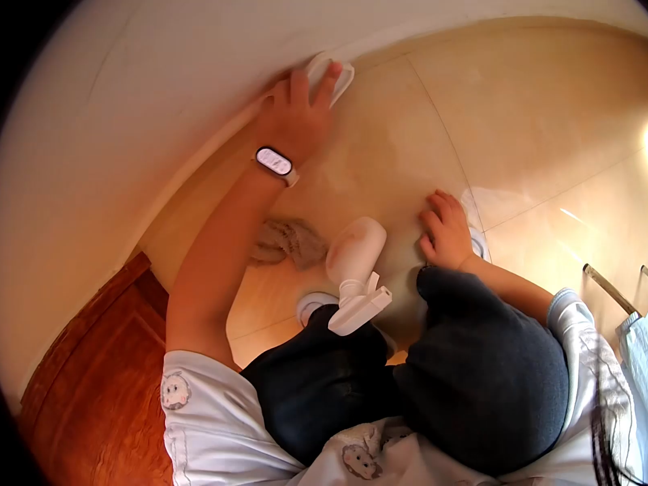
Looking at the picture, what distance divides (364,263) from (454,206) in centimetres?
18.4

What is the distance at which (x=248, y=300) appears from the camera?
2.830 ft

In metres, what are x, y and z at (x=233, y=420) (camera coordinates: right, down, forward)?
(-0.074, 0.129, 0.142)

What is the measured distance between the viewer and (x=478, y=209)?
0.389 meters

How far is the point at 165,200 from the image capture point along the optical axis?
36.6 cm

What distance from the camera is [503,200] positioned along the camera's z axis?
37.4 cm

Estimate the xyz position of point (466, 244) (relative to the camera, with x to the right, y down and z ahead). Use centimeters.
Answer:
(23.2, 0.1, 36.0)

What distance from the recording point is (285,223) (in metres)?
0.440

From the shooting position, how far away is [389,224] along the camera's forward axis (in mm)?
443

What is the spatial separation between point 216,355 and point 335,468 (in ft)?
0.485

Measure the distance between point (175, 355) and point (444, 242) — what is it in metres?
0.385

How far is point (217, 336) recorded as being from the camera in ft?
0.718

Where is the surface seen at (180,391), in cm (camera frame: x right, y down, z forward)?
(-12.1, 11.4, 14.8)

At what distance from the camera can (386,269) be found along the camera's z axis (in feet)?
1.555

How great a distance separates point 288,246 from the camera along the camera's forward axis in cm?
43.1
